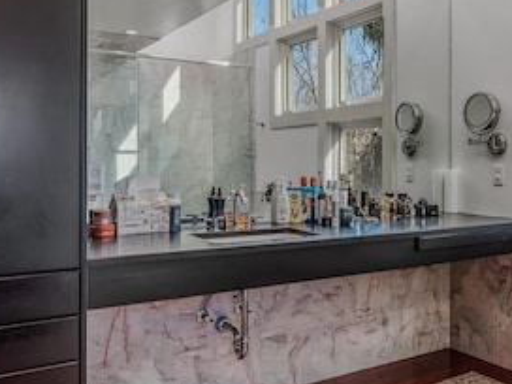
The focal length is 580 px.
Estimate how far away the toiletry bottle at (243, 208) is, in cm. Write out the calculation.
Edge pixels: (240, 185), (244, 230)
True span ≈ 23.8 cm
Apparent span = √((244 - 240)² + (230 - 185)²) = 45 px
Distance from the camera = focal length · true span / apparent span = 580 · 23.8 / 45 = 306.8 cm
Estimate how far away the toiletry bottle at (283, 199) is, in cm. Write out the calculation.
Edge pixels: (280, 181), (284, 223)
True span ≈ 23.5 cm
Apparent span = √((284 - 280)² + (223 - 181)²) = 42 px
Distance from the camera = focal length · true span / apparent span = 580 · 23.5 / 42 = 324.5 cm
